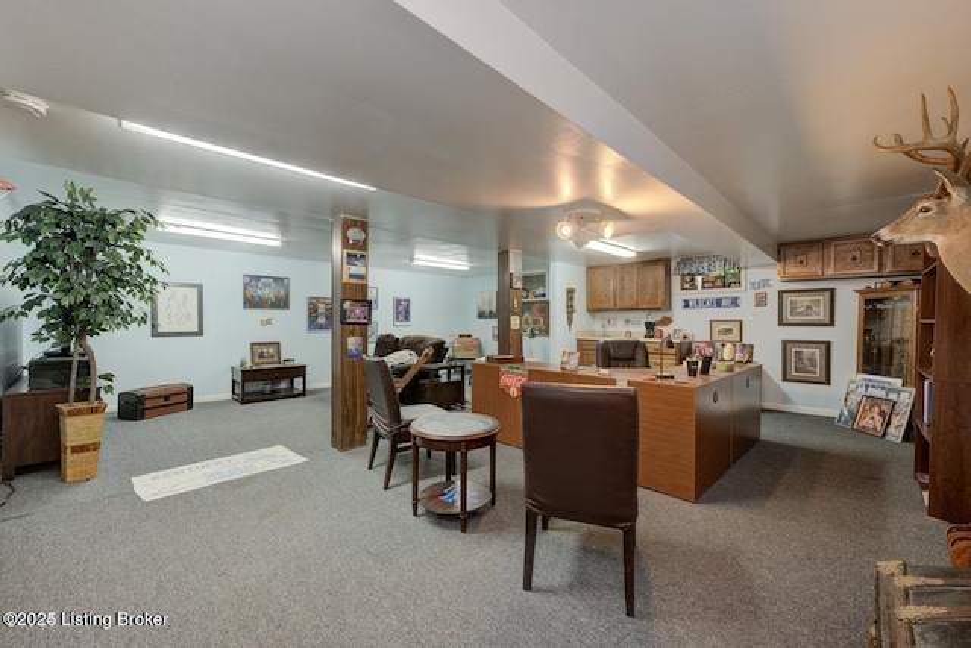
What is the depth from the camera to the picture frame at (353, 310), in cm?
410.9
